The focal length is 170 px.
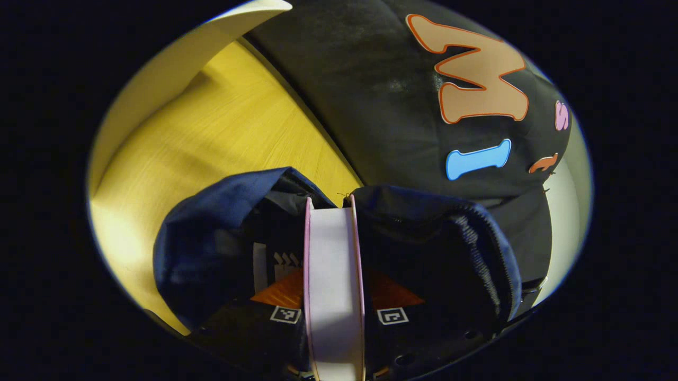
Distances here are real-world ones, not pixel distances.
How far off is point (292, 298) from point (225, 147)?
222 mm

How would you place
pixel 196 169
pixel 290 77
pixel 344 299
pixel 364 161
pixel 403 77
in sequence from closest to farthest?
1. pixel 344 299
2. pixel 196 169
3. pixel 403 77
4. pixel 290 77
5. pixel 364 161

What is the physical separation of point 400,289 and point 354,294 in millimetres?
30

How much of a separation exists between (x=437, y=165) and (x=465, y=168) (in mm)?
122

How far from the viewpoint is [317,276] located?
9.4 centimetres

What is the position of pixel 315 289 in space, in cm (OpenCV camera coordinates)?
(-1.5, 6.8, 8.8)

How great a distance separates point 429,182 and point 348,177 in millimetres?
314

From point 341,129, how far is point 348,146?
6.8cm

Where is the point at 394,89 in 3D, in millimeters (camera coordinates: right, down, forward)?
(121, -255, 288)

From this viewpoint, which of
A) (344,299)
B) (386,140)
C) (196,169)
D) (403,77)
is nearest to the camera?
(344,299)

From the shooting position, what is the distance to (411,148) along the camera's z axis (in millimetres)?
447

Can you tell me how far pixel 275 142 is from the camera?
29.0cm

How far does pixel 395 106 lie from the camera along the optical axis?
333 millimetres

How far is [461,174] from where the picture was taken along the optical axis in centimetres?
50.6

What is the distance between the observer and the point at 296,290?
9.1 cm

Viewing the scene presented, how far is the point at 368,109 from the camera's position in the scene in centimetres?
35.7

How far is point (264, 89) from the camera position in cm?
27.0

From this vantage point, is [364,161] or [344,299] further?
[364,161]

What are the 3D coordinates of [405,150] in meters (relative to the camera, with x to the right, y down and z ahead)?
(0.195, -0.143, 0.458)

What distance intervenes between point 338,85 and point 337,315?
1.386ft

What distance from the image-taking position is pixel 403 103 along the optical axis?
0.320 meters

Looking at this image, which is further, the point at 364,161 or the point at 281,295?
the point at 364,161

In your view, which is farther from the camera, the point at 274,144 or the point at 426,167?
the point at 426,167
